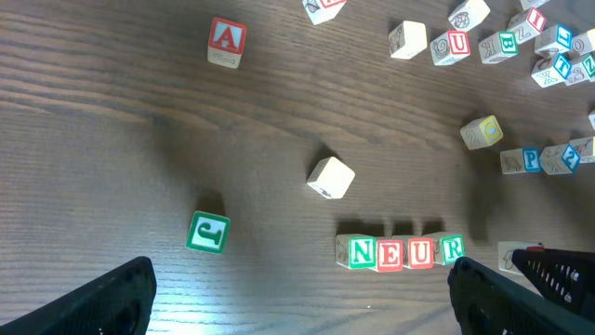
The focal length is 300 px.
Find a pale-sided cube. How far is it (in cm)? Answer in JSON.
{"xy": [407, 38], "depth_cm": 33.4}
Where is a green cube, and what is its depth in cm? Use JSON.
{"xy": [209, 227], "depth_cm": 24.8}
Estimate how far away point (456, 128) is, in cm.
38.2
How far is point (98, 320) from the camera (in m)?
0.070
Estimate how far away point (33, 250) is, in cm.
23.4
